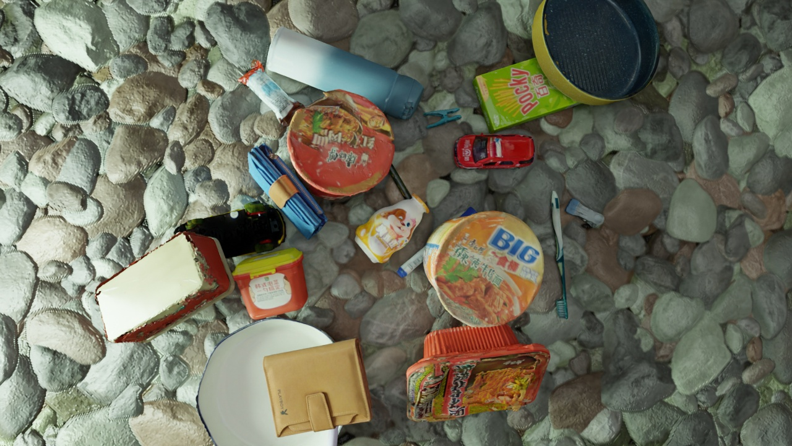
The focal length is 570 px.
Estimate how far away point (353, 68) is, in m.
0.77
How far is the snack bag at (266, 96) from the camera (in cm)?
81.3
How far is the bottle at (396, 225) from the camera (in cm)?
79.9
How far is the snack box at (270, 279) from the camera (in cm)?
77.5
